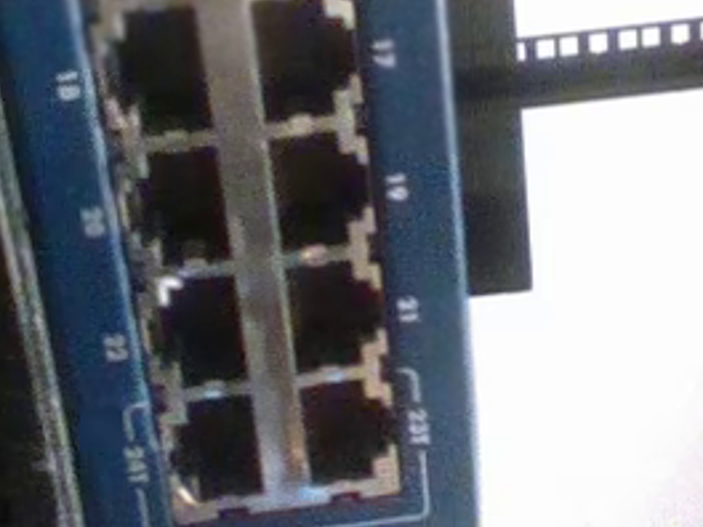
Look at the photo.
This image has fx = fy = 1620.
<question>What is the distance between the blue network switch @ (414, 131) and the spot at (99, 427), measured point to point in cm? No need to be exact. Reply in plain English.</question>
<answer>It's about 5 cm.</answer>
<question>What is the distance between the camera and the blue network switch @ (414, 131) in cm? No need to be exact. Reply in plain English.</question>
<answer>That's 17 cm.</answer>
<question>What distance separates the spot at (584, 397) from the camera in cm? No need to be exact. Reply in plain English.</question>
<answer>About 290 cm.</answer>
<question>Who is nearer to the camera, the spot at (683, 363) or the spot at (371, 440)? Reply in plain English.</question>
<answer>I'd say the spot at (371, 440).</answer>
<question>distance camera the spot at (171, 515)
(Unit: cm) No need to be exact. Reply in plain English.</question>
<answer>The depth is 18 cm.</answer>
<question>Estimate the camera's range to the spot at (35, 262). (Unit: cm) No need to be exact. Reply in plain English.</question>
<answer>17 cm.</answer>
<question>I need to know: is the spot at (99, 427) nearer the camera than the spot at (547, 166) is?</question>
<answer>Yep</answer>
